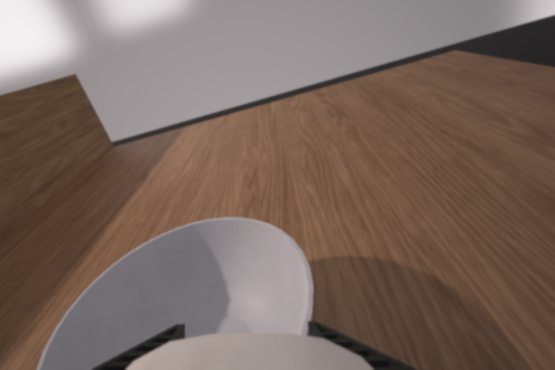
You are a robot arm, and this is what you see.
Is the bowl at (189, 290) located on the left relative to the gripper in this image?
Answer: yes
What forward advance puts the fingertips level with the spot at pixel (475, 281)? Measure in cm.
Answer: around 11.8 centimeters
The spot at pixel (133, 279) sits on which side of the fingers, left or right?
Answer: left
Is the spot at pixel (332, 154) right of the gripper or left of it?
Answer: right
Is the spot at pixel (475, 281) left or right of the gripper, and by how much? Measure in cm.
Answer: 18.4 centimeters right
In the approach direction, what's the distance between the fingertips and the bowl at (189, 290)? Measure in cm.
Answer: around 17.8 centimeters
